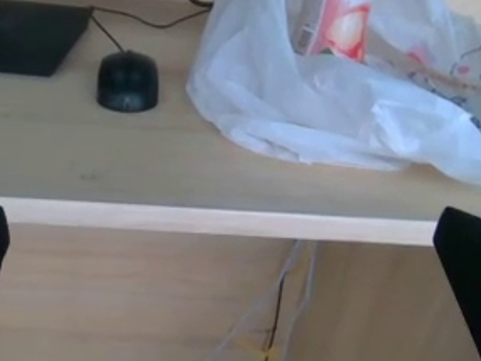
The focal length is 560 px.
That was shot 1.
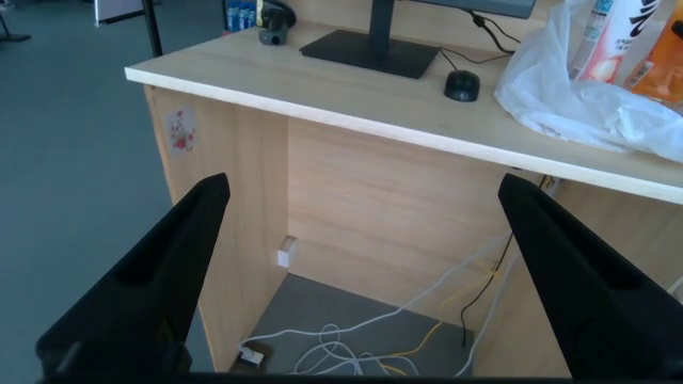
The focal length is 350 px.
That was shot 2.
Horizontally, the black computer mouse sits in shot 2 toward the right.
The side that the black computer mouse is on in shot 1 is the left.
